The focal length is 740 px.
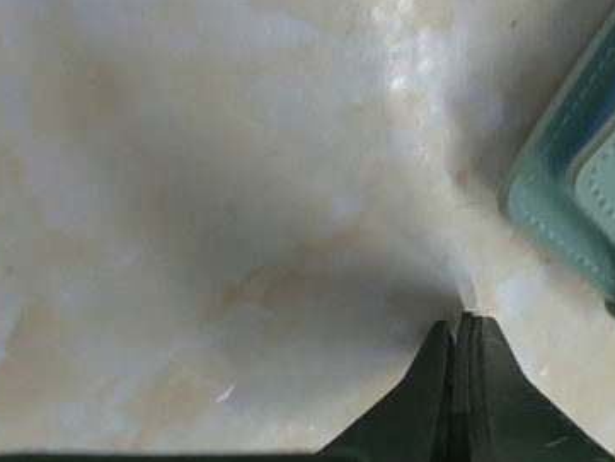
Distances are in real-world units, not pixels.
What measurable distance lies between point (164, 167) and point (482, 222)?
60 mm

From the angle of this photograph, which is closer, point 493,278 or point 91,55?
point 91,55

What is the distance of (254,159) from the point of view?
12.1 cm

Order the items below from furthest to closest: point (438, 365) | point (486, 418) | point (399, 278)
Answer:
point (399, 278) → point (438, 365) → point (486, 418)

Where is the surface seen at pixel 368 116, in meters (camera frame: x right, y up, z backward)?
(0.010, 0.019, -0.123)

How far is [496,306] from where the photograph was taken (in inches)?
5.97

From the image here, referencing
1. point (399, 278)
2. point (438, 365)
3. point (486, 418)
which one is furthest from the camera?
point (399, 278)

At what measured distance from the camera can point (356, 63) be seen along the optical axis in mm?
118

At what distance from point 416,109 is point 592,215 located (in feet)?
0.114

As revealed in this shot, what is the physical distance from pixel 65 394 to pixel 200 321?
24 mm

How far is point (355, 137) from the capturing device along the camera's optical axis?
124 mm

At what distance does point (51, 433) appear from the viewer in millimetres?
132

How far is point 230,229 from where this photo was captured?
0.125m

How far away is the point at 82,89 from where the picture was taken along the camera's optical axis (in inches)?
4.28

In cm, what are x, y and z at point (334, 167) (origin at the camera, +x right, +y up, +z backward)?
(0.5, 1.1, -12.6)

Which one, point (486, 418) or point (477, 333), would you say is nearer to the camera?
point (486, 418)

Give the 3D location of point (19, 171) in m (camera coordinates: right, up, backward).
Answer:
(-0.038, 0.008, -0.111)

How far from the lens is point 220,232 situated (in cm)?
12.4

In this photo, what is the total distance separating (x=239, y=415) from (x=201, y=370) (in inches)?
0.53

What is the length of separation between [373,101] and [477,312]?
0.054 metres

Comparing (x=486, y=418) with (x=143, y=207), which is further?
(x=143, y=207)

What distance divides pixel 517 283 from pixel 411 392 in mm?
58

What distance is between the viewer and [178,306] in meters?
0.128
